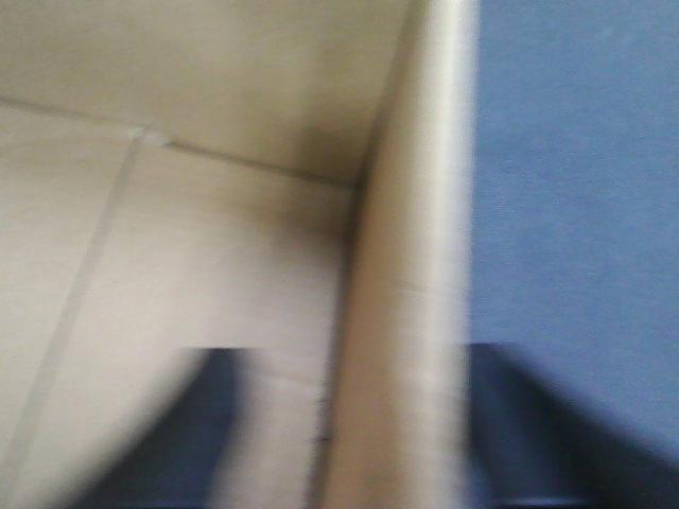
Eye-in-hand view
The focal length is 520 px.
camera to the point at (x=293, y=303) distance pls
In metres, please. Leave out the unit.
0.284
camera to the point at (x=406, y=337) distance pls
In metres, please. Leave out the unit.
0.097
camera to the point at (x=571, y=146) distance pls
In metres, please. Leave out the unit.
0.357
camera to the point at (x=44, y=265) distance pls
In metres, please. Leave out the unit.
0.281
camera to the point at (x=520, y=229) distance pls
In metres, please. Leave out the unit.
0.336
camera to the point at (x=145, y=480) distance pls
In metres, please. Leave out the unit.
0.071
